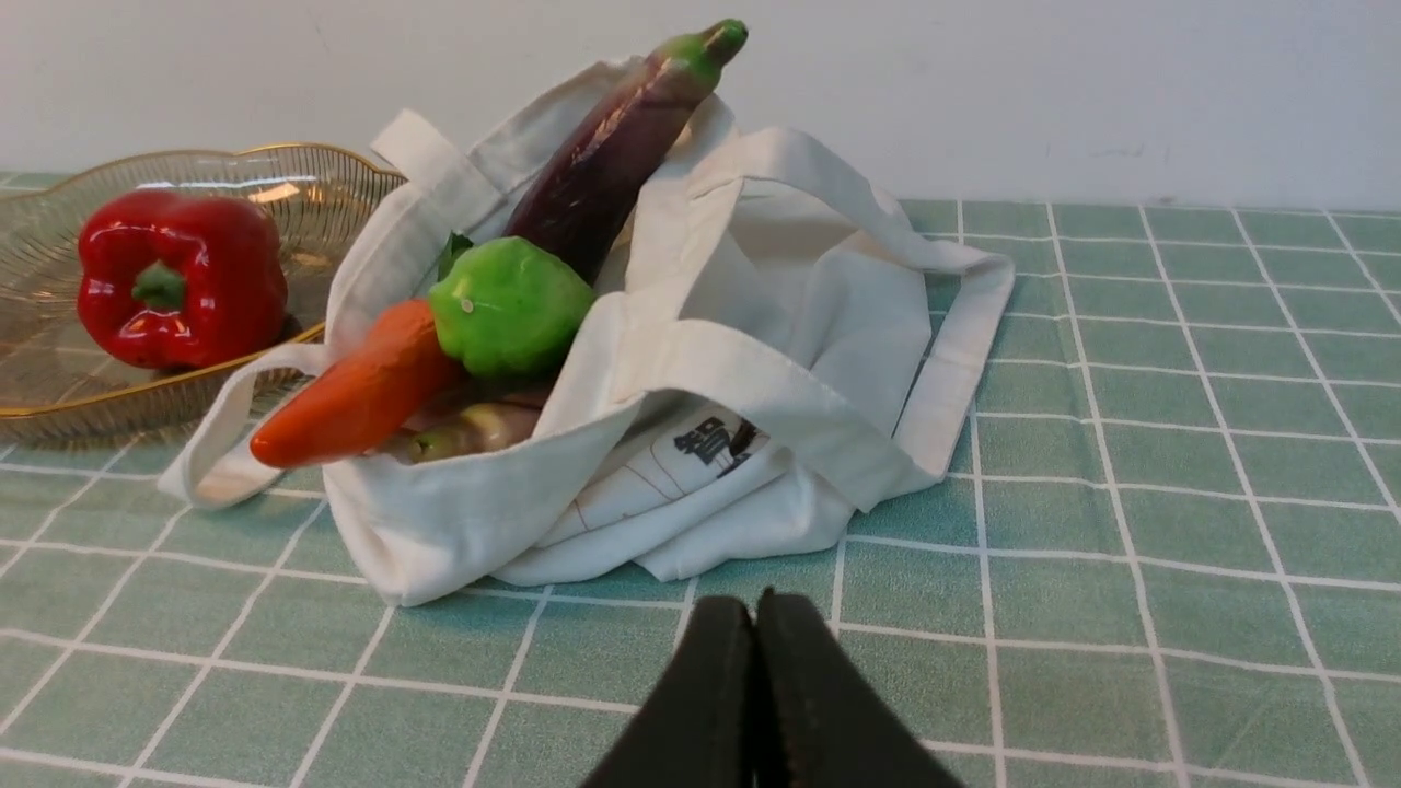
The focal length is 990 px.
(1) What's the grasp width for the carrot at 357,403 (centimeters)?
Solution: 2.9 cm
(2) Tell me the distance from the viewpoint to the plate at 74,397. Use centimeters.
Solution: 38.7 cm
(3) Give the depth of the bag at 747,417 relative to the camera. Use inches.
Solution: 11.4 in
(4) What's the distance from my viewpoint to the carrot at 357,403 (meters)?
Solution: 0.297 m
